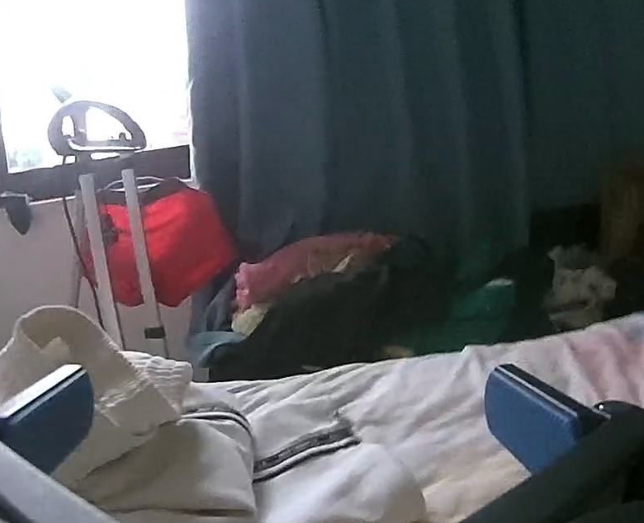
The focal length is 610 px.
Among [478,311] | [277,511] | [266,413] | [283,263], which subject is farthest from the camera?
[283,263]

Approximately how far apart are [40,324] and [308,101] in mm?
1237

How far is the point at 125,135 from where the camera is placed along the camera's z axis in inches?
54.75

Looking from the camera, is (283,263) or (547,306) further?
(283,263)

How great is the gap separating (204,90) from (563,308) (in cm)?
108.3

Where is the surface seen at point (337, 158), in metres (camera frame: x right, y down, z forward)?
(0.042, -0.280, 1.666)

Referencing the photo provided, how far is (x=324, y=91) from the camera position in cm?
163.0

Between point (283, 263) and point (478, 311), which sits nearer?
point (478, 311)

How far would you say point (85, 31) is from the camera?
1.744 m

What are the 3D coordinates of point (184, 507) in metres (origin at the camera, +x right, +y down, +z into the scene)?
(-0.104, 0.191, 0.441)

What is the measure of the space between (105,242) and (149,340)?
0.296 metres

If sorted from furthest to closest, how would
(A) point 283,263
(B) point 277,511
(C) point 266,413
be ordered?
(A) point 283,263
(C) point 266,413
(B) point 277,511

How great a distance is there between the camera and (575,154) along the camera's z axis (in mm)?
1703

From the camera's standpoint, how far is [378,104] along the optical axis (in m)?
1.654

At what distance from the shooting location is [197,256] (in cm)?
143.3

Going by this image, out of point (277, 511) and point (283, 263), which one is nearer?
point (277, 511)

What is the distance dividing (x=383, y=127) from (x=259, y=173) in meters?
0.363

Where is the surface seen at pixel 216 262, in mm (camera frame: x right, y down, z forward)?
(-250, 3, 1457)

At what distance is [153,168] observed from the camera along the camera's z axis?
5.694ft

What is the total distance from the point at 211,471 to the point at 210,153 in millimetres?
1277

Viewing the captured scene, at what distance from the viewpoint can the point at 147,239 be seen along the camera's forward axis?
4.630ft

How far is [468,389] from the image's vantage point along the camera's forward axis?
65.6 centimetres

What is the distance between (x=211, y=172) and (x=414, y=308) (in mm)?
714
